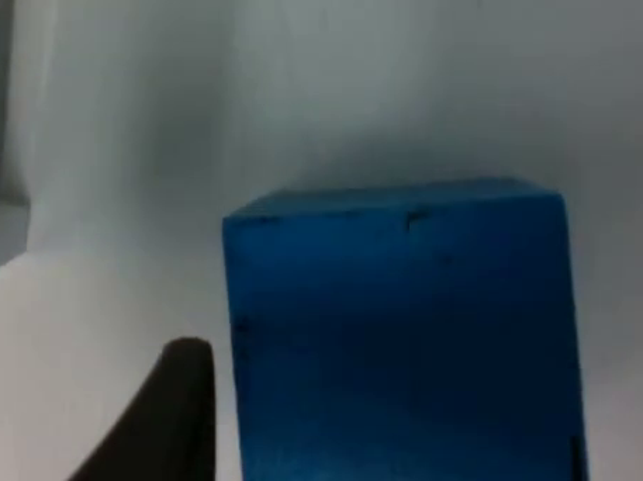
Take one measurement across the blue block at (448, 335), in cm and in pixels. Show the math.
True span ≈ 5.0 cm
Edges: (233, 350), (575, 327)
Apparent span = √((575 − 233)² + (350 − 327)²) = 343 px
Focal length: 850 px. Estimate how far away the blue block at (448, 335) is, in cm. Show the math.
Depth = focal length × true span ÷ apparent span = 850 × 5.0 ÷ 343 = 12.4 cm
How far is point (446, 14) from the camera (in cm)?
17.4
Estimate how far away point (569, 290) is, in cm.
12.5
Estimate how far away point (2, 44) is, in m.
0.19
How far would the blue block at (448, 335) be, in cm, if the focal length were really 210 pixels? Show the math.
Depth = focal length × true span ÷ apparent span = 210 × 5.0 ÷ 343 = 3.1 cm
